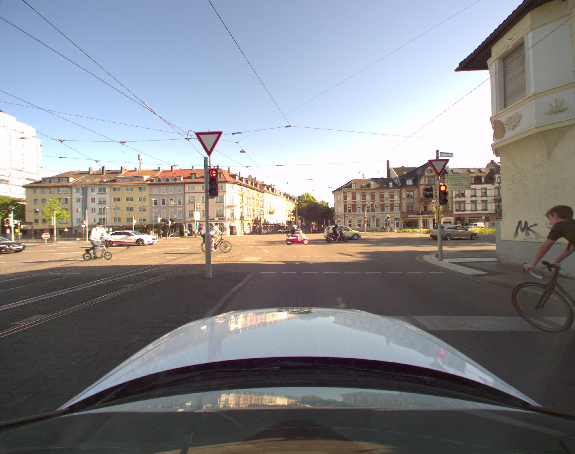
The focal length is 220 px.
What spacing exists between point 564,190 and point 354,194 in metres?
53.1

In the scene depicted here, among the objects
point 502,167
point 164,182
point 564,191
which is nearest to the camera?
point 564,191

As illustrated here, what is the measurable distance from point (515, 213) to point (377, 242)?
36.1 ft

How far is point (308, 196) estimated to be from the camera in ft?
229

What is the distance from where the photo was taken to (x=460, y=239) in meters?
19.9

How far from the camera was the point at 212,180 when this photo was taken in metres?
6.34

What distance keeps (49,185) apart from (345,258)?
85.1m

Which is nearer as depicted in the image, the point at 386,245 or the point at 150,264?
the point at 150,264

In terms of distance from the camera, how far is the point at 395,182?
5942 cm

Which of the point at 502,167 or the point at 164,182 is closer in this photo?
the point at 502,167

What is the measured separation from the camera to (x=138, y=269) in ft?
25.8

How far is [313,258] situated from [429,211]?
57.5 m

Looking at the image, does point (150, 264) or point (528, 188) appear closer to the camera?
point (528, 188)

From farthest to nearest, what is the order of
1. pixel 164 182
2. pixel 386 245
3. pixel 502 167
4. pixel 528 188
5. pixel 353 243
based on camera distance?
1. pixel 164 182
2. pixel 353 243
3. pixel 386 245
4. pixel 502 167
5. pixel 528 188

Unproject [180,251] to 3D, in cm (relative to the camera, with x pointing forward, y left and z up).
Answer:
(1421, 732, -165)

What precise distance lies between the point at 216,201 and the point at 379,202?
43813 mm

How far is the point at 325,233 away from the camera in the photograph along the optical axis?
19296 mm

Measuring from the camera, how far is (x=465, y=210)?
56.9 m

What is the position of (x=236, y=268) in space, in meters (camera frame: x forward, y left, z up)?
(7.64, 1.96, -1.49)

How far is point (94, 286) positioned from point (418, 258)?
11.5m

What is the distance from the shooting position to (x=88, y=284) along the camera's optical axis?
5.72 m

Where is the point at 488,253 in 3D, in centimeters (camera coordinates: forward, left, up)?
(1025, -937, -128)

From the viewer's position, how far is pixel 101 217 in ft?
192
